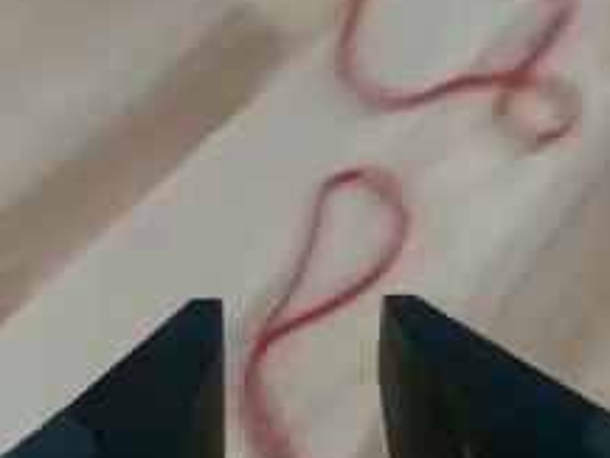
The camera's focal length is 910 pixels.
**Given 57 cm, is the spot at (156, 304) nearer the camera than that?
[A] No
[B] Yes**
B

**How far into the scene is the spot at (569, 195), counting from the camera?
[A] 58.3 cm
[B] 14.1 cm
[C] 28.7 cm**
C

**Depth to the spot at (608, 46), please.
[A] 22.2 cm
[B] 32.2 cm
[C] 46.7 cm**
B

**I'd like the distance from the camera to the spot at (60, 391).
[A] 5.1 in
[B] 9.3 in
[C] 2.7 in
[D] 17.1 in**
B

